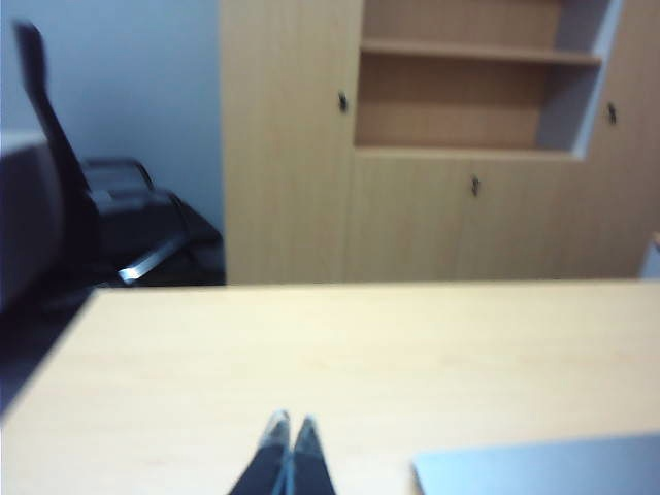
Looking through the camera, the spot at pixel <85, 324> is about 62.8 centimetres away.
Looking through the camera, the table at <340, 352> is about 59.4 centimetres away.
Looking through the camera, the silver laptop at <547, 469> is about 40.5 centimetres away.
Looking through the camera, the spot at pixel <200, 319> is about 65.3 centimetres away.
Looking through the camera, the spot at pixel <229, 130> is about 176.8 centimetres away.
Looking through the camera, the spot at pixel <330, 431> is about 46.3 centimetres away.
